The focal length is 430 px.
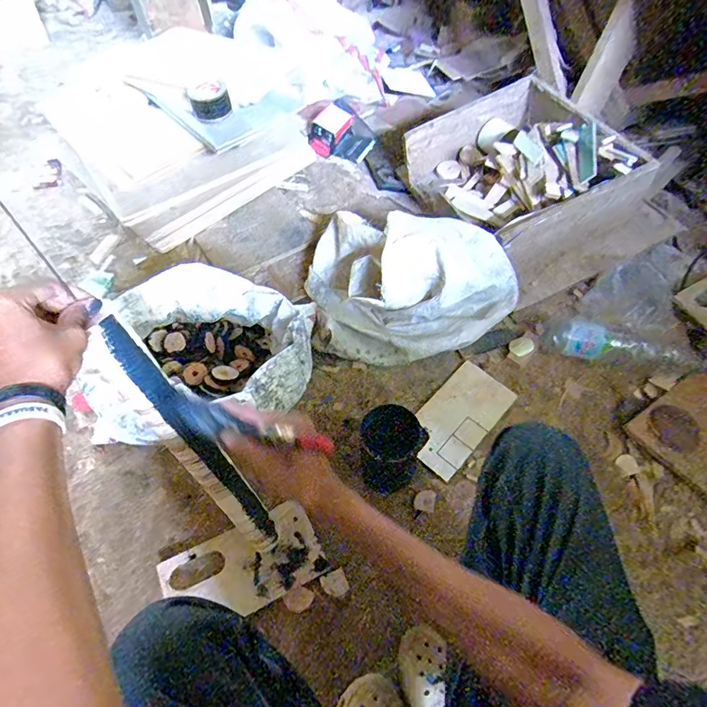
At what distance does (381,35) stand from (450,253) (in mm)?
1490

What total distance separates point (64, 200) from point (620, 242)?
1.443m

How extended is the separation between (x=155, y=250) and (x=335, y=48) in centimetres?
97.7

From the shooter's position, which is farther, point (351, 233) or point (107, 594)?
point (351, 233)

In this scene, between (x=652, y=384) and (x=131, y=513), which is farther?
(x=652, y=384)

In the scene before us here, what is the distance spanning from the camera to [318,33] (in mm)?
1478

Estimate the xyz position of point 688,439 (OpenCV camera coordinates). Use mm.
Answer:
(657, 170, 847)

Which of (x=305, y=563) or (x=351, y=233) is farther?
(x=351, y=233)

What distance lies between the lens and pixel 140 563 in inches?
26.51

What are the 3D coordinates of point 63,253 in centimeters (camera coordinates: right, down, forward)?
(-71.8, -24.8, 103.8)

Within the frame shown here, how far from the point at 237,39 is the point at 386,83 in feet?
1.792

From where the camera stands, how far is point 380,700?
0.560 metres

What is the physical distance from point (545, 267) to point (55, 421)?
101.5 cm

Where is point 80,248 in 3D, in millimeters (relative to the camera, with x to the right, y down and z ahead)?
(-689, -265, 1059)

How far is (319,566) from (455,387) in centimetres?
43.4

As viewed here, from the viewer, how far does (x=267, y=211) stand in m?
1.147

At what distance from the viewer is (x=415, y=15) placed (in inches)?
72.48

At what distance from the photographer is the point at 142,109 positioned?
48.76 inches

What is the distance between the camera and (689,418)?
857 millimetres

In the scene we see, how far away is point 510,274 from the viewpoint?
35.70 inches

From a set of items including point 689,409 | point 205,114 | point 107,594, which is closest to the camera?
point 107,594

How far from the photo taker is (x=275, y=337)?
795 mm

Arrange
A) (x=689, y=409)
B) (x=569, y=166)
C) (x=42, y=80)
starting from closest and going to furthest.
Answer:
(x=689, y=409)
(x=569, y=166)
(x=42, y=80)
